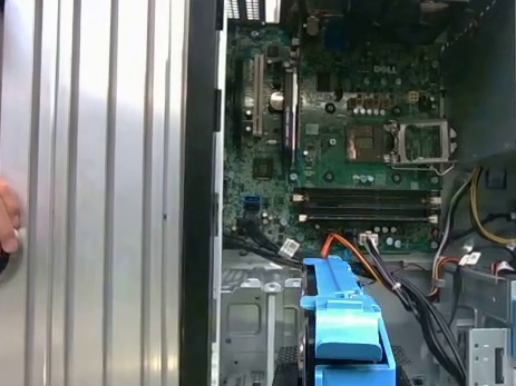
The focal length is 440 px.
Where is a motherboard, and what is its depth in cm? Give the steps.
Location: (338, 141)
Endpoints: (335, 231), (340, 43)
Size in pixels = sqrt((340 - 335)^2 + (231 - 43)^2) = 188 px
Actual size: about 20.6 cm
Depth = focal length * actual size / size in pixels = 440 * 20.6 / 188 = 48.2 cm
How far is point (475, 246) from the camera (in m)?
0.487
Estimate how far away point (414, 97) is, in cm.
48.1
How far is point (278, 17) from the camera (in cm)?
46.6
